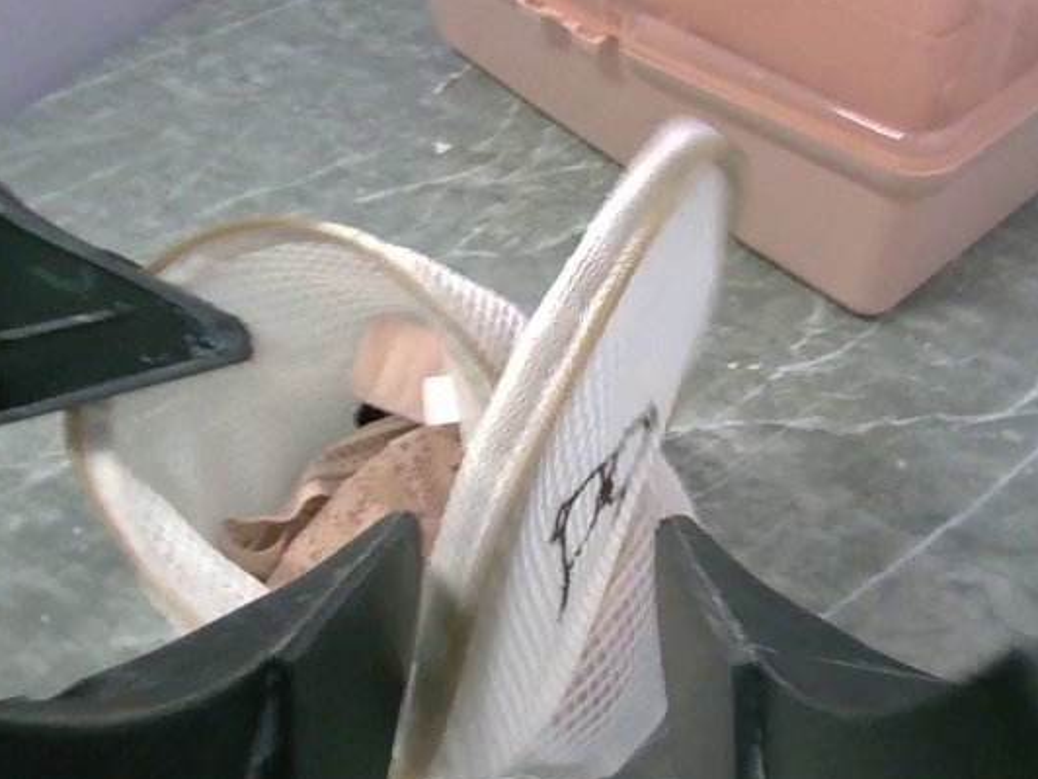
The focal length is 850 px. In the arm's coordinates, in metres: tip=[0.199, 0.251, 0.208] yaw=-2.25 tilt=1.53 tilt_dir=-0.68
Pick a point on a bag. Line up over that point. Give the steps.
Bag: at (535, 694)
Going straight down, the gripper lands at: (538, 534)
Offset right in the picture ~ -0.005 m
Offset up in the picture ~ -0.019 m
Picture right, in the arm's axes = (cos(yaw), sin(yaw)) = (cos(-2.25), sin(-2.25)) = (-0.628, -0.778)
Picture up, in the arm's axes = (-sin(yaw), cos(yaw)) = (0.778, -0.628)
Move = offset right * picture right + offset up * picture up = -0.005 * (-0.628, -0.778) + (-0.019) * (0.778, -0.628) = (-0.012, 0.016) m
Goal = tip + move = (0.199, 0.251) + (-0.012, 0.016) = (0.187, 0.267) m
Length of the move = sqrt((-0.012)**2 + 0.016**2) = 0.02000 m
Lined up to begin with (within 0.02 m)? 0.02000 >= 0.02, so no
